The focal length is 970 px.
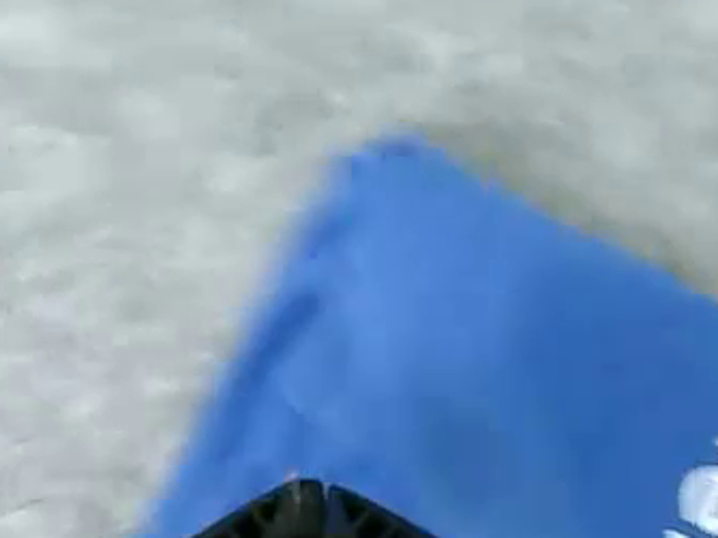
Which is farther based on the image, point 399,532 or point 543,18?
point 543,18

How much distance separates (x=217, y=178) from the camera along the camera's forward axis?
0.148 meters

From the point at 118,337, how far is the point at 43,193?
0.025 metres

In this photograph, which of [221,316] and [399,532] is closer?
[399,532]

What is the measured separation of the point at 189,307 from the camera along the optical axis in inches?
6.08

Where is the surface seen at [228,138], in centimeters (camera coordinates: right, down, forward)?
(-1.9, -1.9, 14.6)

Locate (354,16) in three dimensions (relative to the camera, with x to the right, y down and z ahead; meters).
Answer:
(-0.001, -0.036, 0.142)

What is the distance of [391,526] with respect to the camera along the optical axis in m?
0.114

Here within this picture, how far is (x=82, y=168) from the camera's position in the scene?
0.483 feet

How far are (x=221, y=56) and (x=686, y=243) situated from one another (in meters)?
0.077

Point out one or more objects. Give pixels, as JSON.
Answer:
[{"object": "blue shirt", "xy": [558, 429]}]

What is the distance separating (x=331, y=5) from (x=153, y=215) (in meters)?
0.041

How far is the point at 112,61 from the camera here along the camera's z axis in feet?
0.468

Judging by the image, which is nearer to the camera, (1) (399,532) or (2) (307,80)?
(1) (399,532)

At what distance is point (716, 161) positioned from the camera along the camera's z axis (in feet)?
0.493

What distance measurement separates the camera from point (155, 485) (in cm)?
16.4

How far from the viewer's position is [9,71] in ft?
0.468
